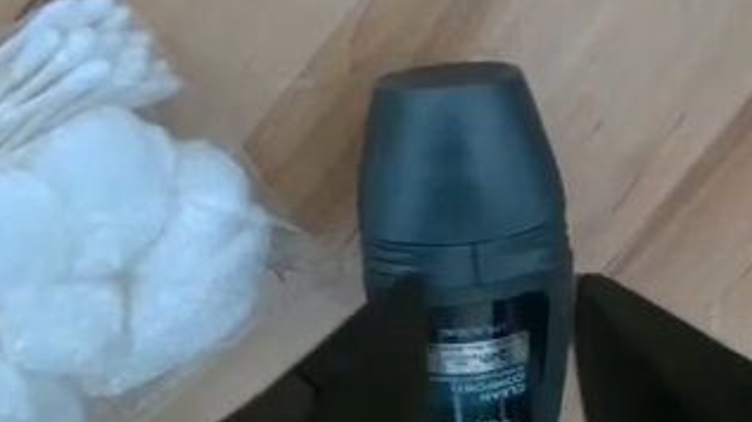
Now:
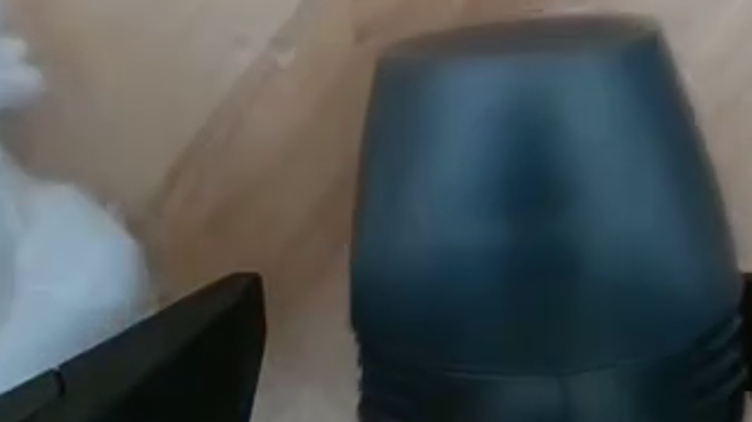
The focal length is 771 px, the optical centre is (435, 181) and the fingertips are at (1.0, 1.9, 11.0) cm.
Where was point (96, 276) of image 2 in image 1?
[223, 191]
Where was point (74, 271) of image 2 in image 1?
[211, 188]
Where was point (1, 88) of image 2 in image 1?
[158, 87]
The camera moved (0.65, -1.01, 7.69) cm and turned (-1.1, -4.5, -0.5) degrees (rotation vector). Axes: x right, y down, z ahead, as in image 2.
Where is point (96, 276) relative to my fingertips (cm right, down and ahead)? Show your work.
In image 1: (223, 191)
Lens distortion: small
Corrected for the turn = (223, 191) rotated by (1.1, 4.5, 0.5) degrees = (287, 175)
Shift in x = 287 - 96 = 191 px
Pixels from centre = 287 - 435 = -148 px
Depth = (focal length * move right - pixels from centre * move ahead) / shift = (771 * 0.65 - (-148) * 7.69) / 191 = (501.15 - (-1138.12)) / 191 = 1639.27 / 191 = 8.6 cm
Right of the camera = (x - centre x) * depth / focal length = (96 - 435) * 8.6 / 771 = -3.8 cm
Down from the camera = (y - centre y) * depth / focal length = (276 - 181) * 8.6 / 771 = 1.1 cm
From the fingertips = (right, down, depth) - fingertips = (-3.8, 1.1, 8.6) - (1.0, 1.9, 11.0) = (-4.8, -0.8, -2.4) cm
Would the fingertips close on that exact spot? maybe
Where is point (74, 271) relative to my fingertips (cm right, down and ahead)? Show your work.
In image 1: (211, 188)
Lens distortion: small
Corrected for the turn = (211, 188) rotated by (1.1, 4.5, 0.5) degrees = (275, 172)
Shift in x = 275 - 74 = 201 px
Pixels from centre = 275 - 435 = -160 px
Depth = (focal length * move right - pixels from centre * move ahead) / shift = (771 * 0.65 - (-160) * 7.69) / 201 = (501.15 - (-1230.4)) / 201 = 1731.55 / 201 = 8.6 cm
Right of the camera = (x - centre x) * depth / focal length = (74 - 435) * 8.6 / 771 = -4.0 cm
Down from the camera = (y - centre y) * depth / focal length = (271 - 181) * 8.6 / 771 = 1.0 cm
From the fingertips = (right, down, depth) - fingertips = (-4.0, 1.0, 8.6) - (1.0, 1.9, 11.0) = (-5.0, -0.9, -2.4) cm
Would the fingertips close on that exact spot? no
